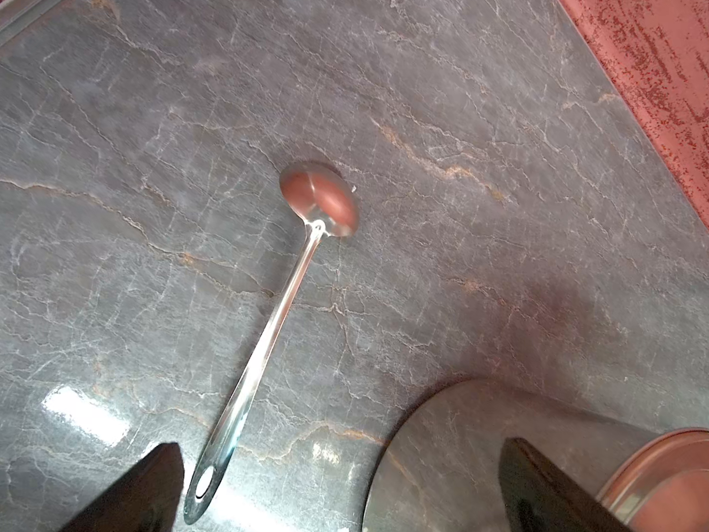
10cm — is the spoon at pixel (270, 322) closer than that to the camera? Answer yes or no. No
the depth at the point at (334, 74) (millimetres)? 301mm
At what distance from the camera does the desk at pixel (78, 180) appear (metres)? 0.222m
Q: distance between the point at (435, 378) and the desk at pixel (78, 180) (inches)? 13.0in
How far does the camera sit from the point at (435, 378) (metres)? 0.328m
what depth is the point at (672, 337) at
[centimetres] 48.5cm
